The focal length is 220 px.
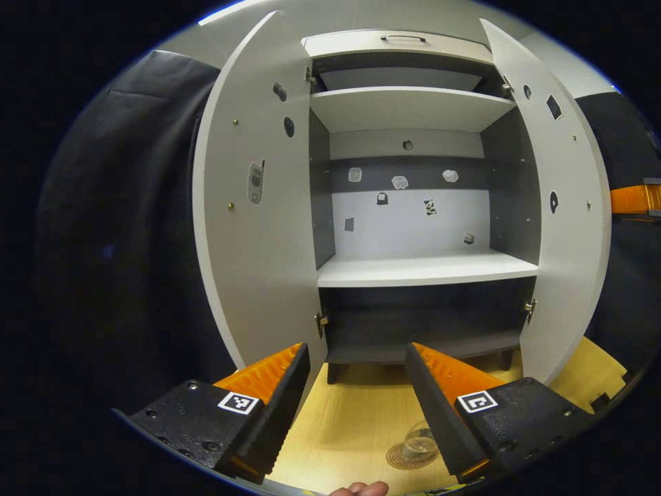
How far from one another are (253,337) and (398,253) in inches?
21.13

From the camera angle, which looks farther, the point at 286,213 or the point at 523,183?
the point at 523,183

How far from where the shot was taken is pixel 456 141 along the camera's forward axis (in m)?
0.529

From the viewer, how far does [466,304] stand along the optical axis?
0.543 meters

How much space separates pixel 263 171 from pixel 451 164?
0.575 meters

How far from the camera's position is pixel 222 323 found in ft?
0.523

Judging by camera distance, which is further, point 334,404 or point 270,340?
point 334,404

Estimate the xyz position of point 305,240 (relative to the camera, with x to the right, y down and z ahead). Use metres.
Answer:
(-0.041, -0.013, 0.357)

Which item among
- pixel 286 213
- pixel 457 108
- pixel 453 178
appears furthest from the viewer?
pixel 453 178

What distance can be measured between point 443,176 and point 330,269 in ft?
1.485

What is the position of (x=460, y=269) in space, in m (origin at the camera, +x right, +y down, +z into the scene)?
(0.259, 0.049, 0.382)

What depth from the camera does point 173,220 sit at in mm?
555

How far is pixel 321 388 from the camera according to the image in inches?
17.40

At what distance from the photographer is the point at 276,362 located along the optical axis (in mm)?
114

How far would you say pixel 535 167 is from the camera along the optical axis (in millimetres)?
274

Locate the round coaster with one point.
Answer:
(401, 458)

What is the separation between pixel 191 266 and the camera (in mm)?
632

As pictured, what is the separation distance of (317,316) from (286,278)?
14.0 cm

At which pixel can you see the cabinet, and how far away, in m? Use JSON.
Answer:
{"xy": [427, 268], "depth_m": 0.430}
